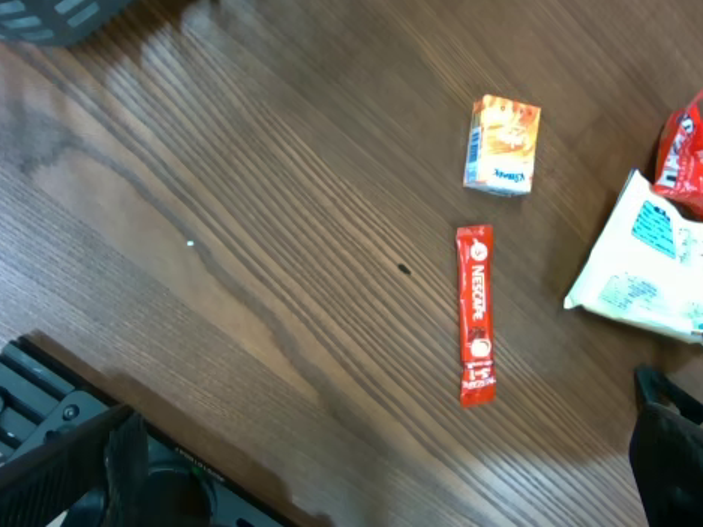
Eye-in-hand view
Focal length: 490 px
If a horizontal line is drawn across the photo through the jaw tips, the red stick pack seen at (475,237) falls above it.
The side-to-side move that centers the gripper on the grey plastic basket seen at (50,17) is 19.0 centimeters to the left.
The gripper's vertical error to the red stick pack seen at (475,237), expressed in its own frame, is 9.3 centimeters down.
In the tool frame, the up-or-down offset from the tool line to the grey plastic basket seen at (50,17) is 7.5 centimeters up.
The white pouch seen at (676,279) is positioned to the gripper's right.
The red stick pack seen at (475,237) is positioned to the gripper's right.
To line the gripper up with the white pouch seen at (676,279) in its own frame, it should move 26.3 centimeters to the right and 13.9 centimeters down.
